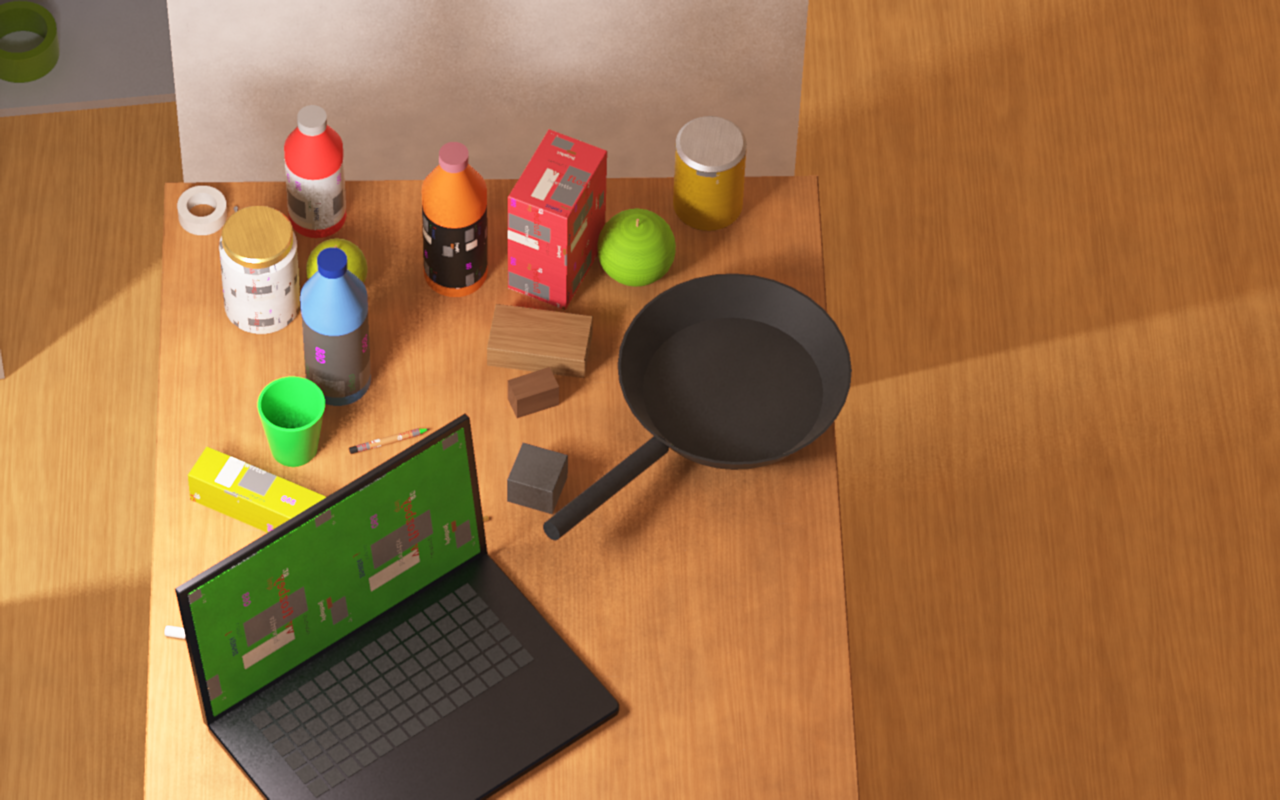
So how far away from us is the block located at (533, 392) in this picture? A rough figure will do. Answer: Around 4.8 m.
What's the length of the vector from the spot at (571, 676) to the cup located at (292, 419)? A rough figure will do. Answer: Around 0.4 m.
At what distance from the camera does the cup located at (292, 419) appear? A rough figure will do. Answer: Around 4.8 m.
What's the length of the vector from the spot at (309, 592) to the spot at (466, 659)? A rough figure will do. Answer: Around 0.2 m.
